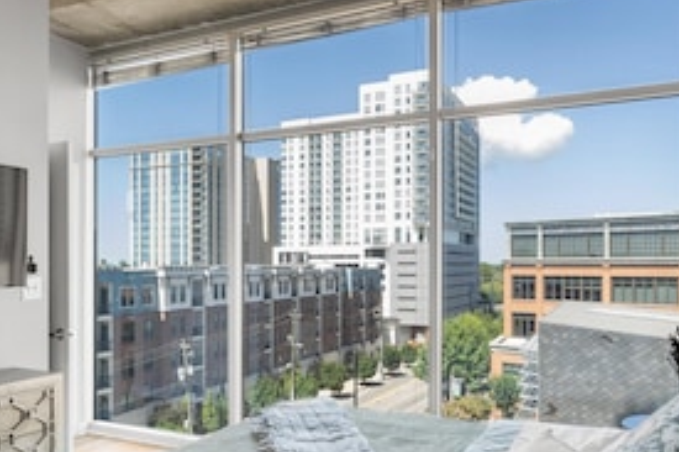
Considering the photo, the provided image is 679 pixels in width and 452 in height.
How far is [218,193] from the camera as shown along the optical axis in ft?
14.1

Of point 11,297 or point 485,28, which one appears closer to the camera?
point 11,297

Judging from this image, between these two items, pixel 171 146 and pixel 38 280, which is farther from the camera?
pixel 171 146

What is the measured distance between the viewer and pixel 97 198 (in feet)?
15.4

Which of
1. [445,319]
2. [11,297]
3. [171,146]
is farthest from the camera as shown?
[171,146]

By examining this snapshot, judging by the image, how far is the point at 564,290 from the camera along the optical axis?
3.42 meters

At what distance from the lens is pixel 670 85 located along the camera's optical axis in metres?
3.33

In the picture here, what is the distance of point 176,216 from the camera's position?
4.45 meters

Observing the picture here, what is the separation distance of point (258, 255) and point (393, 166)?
1126 millimetres

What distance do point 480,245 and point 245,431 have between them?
1.97m

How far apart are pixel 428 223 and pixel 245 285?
1355 mm

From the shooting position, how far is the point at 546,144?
11.5 feet

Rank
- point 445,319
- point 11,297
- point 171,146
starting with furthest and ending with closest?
point 171,146
point 445,319
point 11,297

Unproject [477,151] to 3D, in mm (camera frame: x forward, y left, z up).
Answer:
(3654, -765, 402)

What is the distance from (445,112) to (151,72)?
2.21m

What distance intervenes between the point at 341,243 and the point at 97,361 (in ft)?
7.08

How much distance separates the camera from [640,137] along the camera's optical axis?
339 cm

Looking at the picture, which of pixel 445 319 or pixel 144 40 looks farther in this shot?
pixel 144 40

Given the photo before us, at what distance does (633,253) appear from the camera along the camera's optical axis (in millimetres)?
3344

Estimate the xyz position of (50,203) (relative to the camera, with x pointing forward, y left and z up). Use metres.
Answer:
(3.68, 1.77, 0.12)

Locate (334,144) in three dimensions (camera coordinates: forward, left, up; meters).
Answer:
(4.04, 0.05, 0.50)

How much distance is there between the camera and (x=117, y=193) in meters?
4.64

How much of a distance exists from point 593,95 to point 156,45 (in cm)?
291
